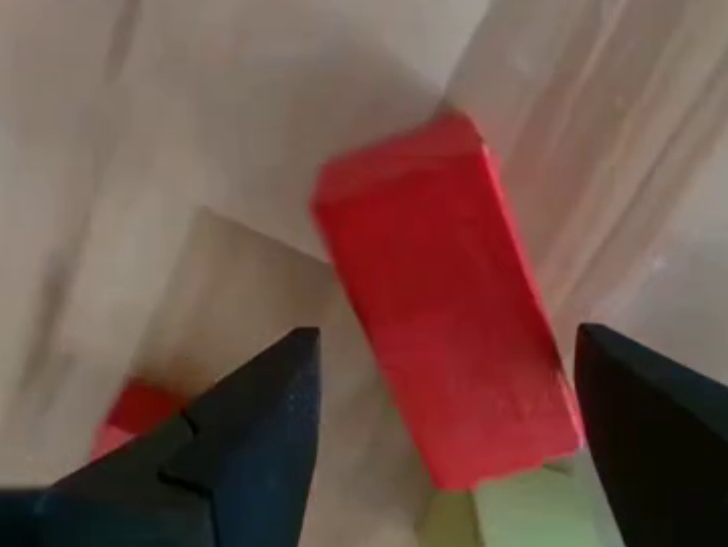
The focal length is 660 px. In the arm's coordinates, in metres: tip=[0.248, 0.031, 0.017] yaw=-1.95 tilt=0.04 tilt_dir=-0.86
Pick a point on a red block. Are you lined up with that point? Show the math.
Red block: at (410, 210)
Where the gripper would land: (457, 351)
Gap right in the picture ≈ -0.008 m
Gap up in the picture ≈ 0.024 m
Picture right, in the arm's axes = (cos(yaw), sin(yaw)) = (cos(-1.95), sin(-1.95)) = (-0.370, -0.929)
Picture up, in the arm's axes = (-sin(yaw), cos(yaw)) = (0.929, -0.370)
Move = gap right * picture right + gap up * picture up = -0.008 * (-0.370, -0.929) + 0.024 * (0.929, -0.370) = (0.025, -0.001) m
New position = tip + move = (0.248, 0.031) + (0.025, -0.001) = (0.273, 0.030) m
Length of the move = sqrt(0.025^2 + (-0.001)^2) = 0.025 m
Lined up (within 0.02 m)? 0.025 >= 0.02, so no
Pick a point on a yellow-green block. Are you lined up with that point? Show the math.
Yellow-green block: at (509, 533)
Where the gripper would land: (457, 351)
Gap right in the picture ≈ 0.012 m
Gap up in the picture ≈ -0.045 m
Picture right, in the arm's axes = (cos(yaw), sin(yaw)) = (cos(-1.95), sin(-1.95)) = (-0.370, -0.929)
Picture up, in the arm's axes = (-sin(yaw), cos(yaw)) = (0.929, -0.370)
Move = gap right * picture right + gap up * picture up = 0.012 * (-0.370, -0.929) + (-0.045) * (0.929, -0.370) = (-0.046, 0.006) m
New position = tip + move = (0.248, 0.031) + (-0.046, 0.006) = (0.202, 0.037) m
Length of the move = sqrt((-0.046)^2 + 0.006^2) = 0.046 m
Lined up (within 0.02 m)? 0.046 >= 0.02, so no
